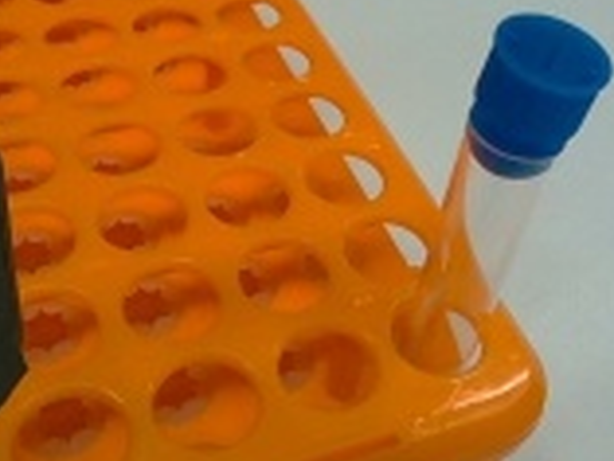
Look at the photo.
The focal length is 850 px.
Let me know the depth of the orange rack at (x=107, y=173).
About 188 mm
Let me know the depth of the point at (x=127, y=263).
About 168 mm
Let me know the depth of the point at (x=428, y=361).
About 157 mm
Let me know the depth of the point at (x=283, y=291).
About 171 mm
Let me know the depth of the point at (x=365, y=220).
About 183 mm
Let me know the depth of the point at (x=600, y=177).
About 272 mm
